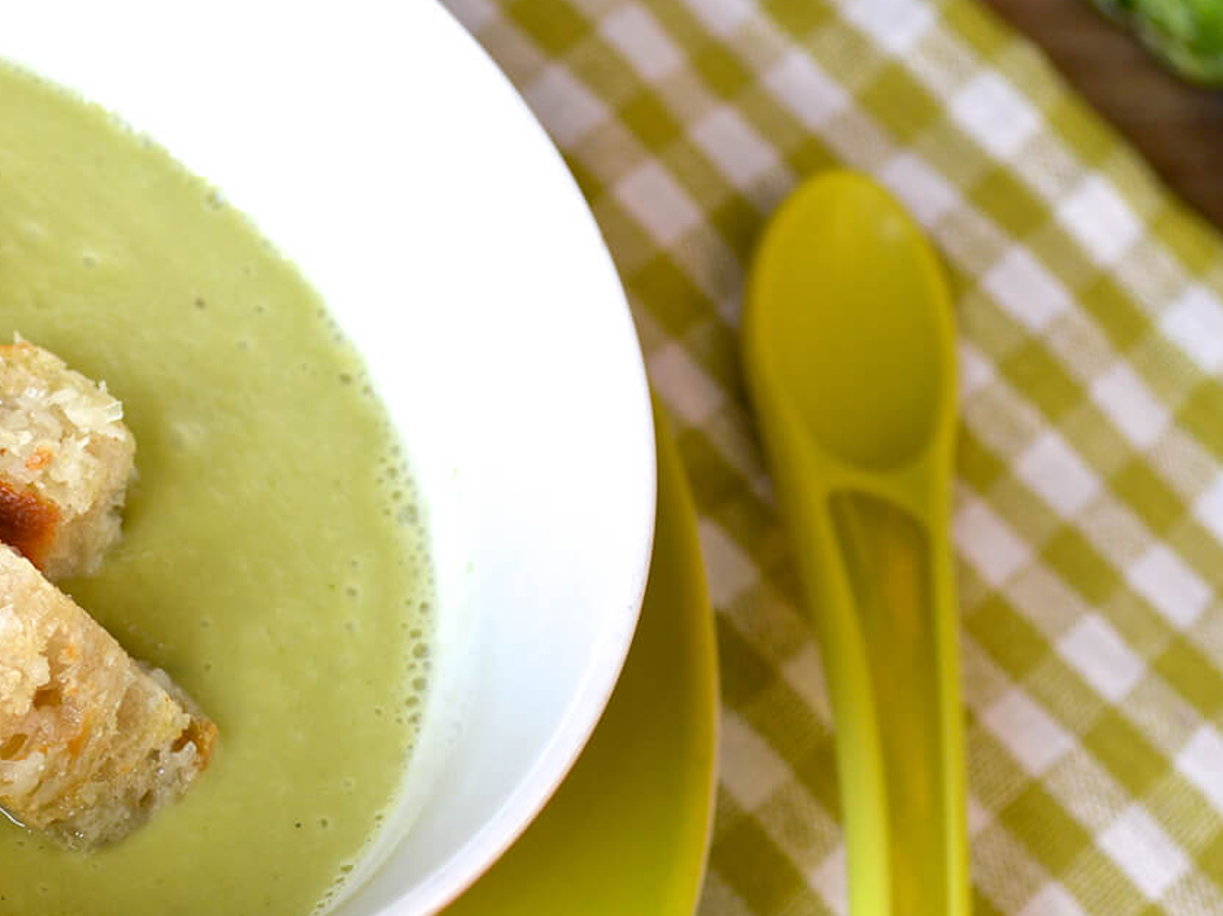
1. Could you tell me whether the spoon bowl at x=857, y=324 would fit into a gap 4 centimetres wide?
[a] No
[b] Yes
b
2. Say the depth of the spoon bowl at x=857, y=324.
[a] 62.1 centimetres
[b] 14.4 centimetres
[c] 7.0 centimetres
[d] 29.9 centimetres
d
